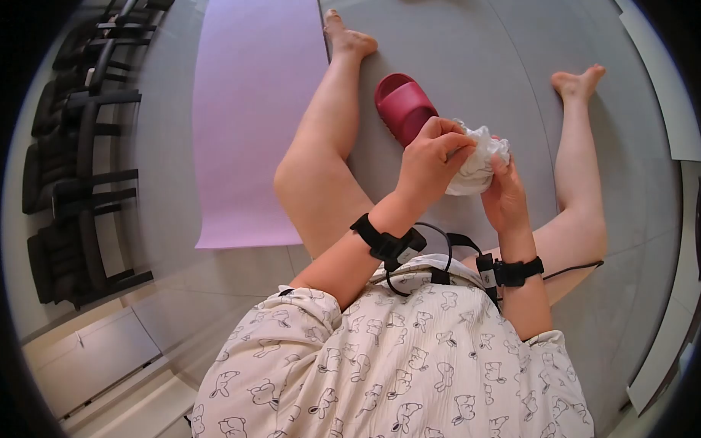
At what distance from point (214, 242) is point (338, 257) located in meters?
0.62

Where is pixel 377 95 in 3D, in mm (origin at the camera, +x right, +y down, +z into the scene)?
(60, -287, 485)

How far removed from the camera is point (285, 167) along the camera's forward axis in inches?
16.11

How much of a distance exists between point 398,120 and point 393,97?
50 millimetres

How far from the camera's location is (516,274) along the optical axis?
0.878 feet

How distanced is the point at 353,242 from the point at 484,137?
0.23 meters

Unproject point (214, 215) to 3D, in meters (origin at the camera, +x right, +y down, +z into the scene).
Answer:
(-0.462, -0.016, 0.697)

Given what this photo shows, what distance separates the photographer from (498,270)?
1.009 ft

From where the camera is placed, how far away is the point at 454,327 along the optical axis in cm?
21.3

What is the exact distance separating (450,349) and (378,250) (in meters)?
0.15

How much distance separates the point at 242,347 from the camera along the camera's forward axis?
166 mm

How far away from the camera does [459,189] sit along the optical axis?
0.32 meters

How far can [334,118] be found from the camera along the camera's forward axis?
1.390 ft

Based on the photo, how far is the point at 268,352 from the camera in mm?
170

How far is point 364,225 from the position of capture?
0.970 ft

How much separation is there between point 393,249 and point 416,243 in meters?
0.04

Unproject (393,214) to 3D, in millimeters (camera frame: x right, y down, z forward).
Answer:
(52, -6, 281)
